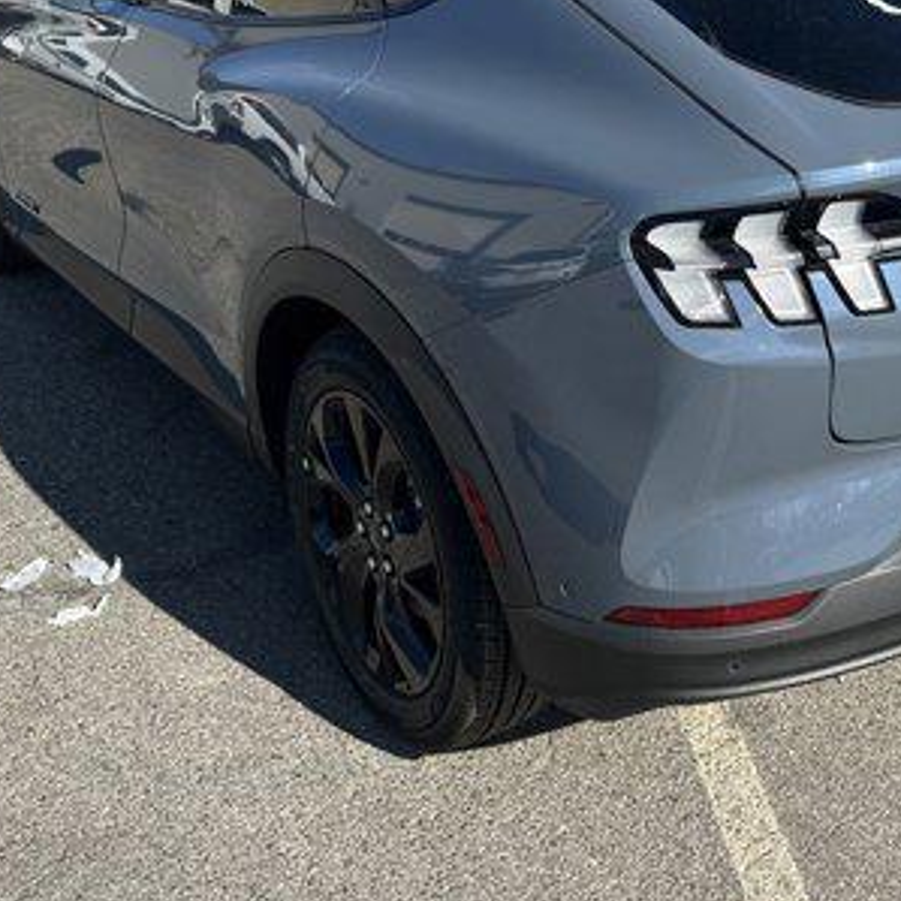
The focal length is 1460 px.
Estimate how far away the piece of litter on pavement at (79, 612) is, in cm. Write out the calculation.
Edge pixels: (47, 621), (110, 603)
True span ~ 14.2 cm
Span in pixels = sqrt((110 - 47)**2 + (621 - 603)**2) = 66 px
Distance = focal length * true span / span in pixels = 1460 * 14.2 / 66 = 314.1 cm
